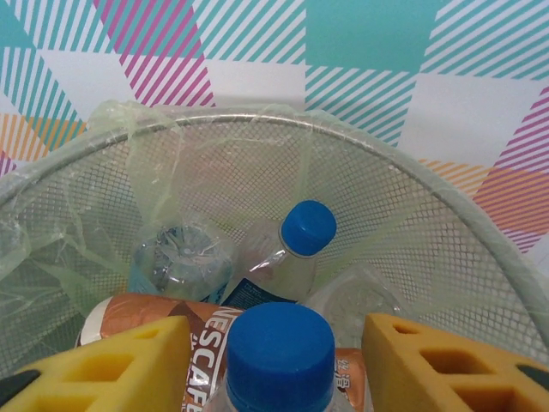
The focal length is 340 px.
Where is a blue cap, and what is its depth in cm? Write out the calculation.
Position in the image: (279, 355)
Opposite edges: (227, 357), (334, 357)
Size in pixels = 334 - 227 = 107 px
True size ≈ 2.4 cm
Depth = focal length * true size / size in pixels = 340 * 2.4 / 107 = 7.6 cm
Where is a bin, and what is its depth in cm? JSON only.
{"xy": [429, 184], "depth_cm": 15.3}
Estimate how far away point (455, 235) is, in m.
0.14
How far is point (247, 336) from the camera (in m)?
0.08
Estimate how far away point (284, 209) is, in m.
0.22
